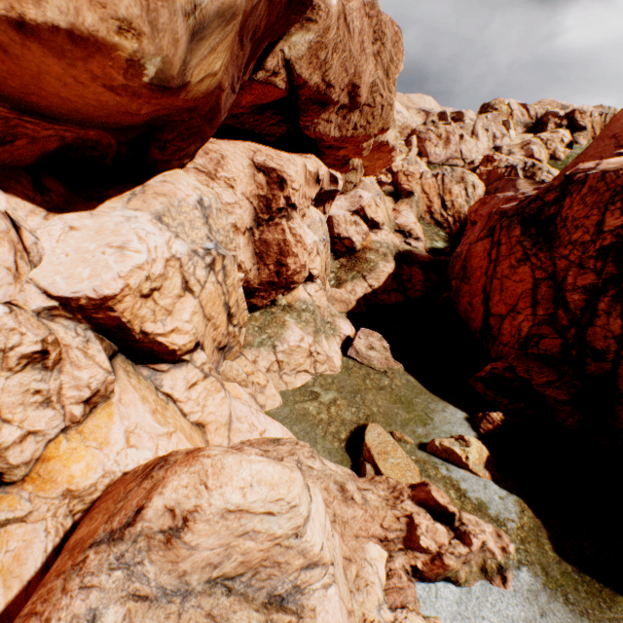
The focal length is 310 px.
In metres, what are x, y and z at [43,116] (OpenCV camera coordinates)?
(-5.72, -4.16, 6.64)

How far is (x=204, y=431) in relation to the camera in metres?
9.70

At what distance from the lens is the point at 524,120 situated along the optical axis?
64438mm

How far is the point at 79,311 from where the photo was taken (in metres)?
7.10

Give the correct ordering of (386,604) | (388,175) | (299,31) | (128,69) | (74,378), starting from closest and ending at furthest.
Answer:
1. (128,69)
2. (74,378)
3. (386,604)
4. (299,31)
5. (388,175)

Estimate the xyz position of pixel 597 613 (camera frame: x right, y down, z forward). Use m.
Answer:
(7.84, 8.29, 8.55)

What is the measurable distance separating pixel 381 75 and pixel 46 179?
66.8 ft

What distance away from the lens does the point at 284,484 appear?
531cm

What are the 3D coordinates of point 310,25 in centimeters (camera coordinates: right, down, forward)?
(-7, -1411, 1538)

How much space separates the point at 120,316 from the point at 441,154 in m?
57.5

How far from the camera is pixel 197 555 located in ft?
16.4

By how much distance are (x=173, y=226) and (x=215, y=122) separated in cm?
442

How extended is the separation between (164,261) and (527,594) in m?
14.1

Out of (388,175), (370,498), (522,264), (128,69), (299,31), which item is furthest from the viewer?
(388,175)

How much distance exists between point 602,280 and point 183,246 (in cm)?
1857

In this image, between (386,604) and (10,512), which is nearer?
(10,512)

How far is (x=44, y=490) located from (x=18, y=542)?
85 centimetres

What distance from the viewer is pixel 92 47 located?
5.40 meters

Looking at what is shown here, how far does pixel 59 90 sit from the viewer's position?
19.3 ft

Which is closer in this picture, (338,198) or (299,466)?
(299,466)

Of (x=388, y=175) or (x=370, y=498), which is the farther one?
(x=388, y=175)

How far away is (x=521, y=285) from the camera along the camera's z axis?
59.0ft

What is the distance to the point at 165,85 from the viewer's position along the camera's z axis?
6.55 metres
